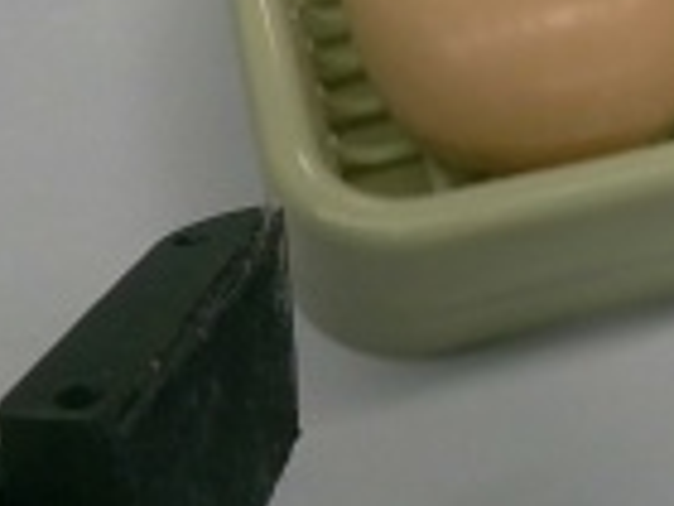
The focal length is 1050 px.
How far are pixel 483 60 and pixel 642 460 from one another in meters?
0.06

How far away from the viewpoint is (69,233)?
18.5 cm

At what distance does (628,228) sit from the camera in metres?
0.14

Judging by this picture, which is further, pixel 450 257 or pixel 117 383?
pixel 450 257

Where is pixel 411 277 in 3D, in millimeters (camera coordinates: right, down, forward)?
(11, 3, 146)

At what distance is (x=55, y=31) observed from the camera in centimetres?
20.8

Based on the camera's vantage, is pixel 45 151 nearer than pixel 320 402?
No

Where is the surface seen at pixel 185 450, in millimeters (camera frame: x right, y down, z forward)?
(-10, 14, 79)

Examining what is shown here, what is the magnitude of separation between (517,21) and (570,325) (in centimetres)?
5.0

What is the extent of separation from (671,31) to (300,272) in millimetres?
64

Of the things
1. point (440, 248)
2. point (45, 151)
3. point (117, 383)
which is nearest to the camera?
point (117, 383)

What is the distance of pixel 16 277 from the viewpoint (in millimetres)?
182

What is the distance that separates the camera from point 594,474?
15.1cm

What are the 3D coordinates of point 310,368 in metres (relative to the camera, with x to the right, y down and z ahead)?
(-0.003, 0.018, 0.166)

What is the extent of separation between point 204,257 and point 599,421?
0.278ft

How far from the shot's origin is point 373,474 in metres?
0.16

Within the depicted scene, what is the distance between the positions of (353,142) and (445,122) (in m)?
0.02

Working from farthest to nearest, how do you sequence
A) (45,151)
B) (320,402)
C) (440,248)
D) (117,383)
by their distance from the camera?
(45,151) → (320,402) → (440,248) → (117,383)

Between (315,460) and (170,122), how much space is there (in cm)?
6.9

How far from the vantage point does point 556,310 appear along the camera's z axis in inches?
6.21

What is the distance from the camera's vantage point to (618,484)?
5.89 inches

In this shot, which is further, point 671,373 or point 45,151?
point 45,151

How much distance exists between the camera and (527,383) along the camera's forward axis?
0.16 m
